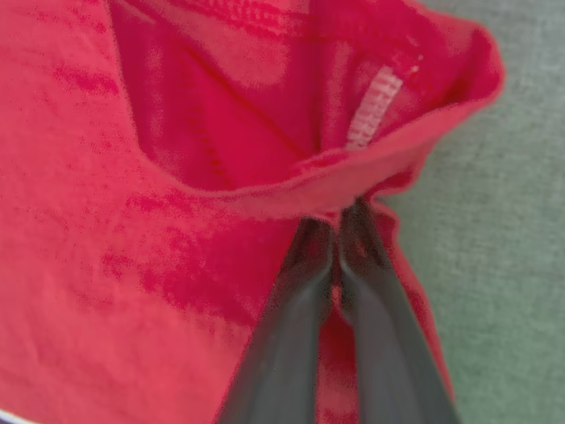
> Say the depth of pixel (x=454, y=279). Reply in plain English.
Roughly 8.7 cm from the viewpoint.
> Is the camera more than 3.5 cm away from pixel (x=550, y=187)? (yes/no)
Yes.
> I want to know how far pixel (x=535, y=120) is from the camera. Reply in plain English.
About 7.3 cm.
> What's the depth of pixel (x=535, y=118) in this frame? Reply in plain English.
Looks like 7.3 cm.
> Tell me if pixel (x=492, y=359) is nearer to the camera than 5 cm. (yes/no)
No.
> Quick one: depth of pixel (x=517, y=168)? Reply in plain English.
It's about 7.8 cm away.
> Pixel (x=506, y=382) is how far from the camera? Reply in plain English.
Estimated at 9.1 cm.
